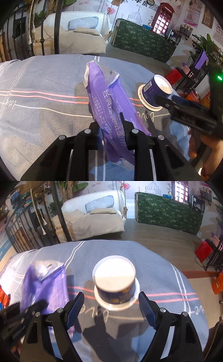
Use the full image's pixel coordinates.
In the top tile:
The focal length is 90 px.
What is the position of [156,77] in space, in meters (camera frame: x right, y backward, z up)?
(0.112, -0.192, 0.042)

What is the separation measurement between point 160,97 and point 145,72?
0.659 feet

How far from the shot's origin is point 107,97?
0.273 ft

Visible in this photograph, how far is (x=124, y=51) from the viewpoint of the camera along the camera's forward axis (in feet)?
5.834

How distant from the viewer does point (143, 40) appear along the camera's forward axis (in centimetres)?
166.5

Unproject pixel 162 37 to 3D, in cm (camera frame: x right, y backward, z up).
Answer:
(134.8, -161.3, 150.2)

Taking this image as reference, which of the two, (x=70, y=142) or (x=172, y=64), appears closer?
(x=70, y=142)

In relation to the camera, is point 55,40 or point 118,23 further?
point 118,23

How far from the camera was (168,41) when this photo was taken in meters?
1.738

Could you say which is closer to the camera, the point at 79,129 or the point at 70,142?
the point at 70,142

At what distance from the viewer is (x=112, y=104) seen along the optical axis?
84mm

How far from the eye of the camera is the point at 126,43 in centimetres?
172.4

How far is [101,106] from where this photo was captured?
8.2cm

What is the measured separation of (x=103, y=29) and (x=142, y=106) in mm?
1411

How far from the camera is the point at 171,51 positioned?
1.928 m

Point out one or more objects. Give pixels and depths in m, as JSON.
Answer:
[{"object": "grey striped bedspread", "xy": [42, 83], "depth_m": 0.170}, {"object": "upside-down dark blue cup", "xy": [154, 92], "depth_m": 0.184}]

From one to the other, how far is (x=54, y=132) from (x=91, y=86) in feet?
0.396

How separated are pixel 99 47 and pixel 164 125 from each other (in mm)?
1032
